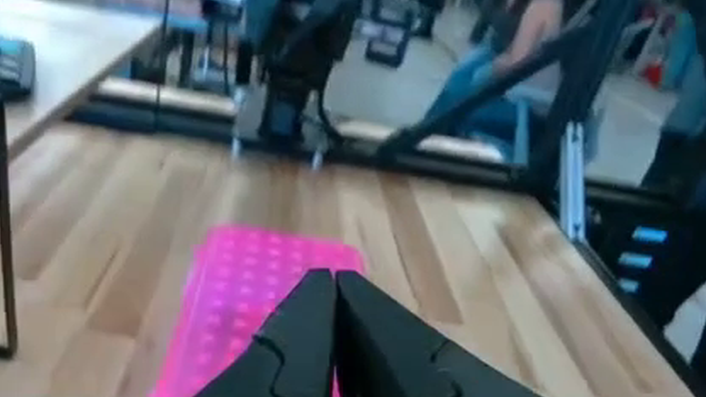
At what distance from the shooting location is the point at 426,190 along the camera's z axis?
0.753 meters

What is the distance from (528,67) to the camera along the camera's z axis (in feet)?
2.354

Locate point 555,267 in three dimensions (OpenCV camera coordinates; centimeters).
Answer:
(22.4, 7.7, 64.0)

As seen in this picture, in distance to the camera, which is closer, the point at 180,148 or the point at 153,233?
the point at 153,233

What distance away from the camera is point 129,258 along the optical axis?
46.6 centimetres

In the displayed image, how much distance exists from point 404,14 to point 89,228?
13.70 inches

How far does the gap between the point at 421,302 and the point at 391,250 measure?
3.45 inches

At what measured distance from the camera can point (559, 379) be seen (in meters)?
0.465

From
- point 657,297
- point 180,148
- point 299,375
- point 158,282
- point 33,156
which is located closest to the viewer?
point 299,375

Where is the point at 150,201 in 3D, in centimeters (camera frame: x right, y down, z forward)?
(-21.5, 0.3, 56.1)

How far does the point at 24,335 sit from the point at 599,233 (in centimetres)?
77.1

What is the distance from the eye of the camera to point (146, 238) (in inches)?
19.67

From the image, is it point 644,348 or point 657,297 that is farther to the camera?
point 657,297

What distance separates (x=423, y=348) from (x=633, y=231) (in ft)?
2.892

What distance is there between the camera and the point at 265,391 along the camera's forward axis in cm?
6.0

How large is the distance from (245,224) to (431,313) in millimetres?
207

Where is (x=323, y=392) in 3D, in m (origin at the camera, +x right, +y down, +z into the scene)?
(-0.003, 0.022, 0.061)

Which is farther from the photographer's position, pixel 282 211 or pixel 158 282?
pixel 282 211

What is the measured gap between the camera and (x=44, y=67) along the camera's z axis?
414 mm

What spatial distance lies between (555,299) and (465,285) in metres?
0.095

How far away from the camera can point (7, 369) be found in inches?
13.05

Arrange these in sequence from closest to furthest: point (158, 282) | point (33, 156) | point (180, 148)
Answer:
point (158, 282) < point (33, 156) < point (180, 148)

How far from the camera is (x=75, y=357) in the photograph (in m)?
0.355
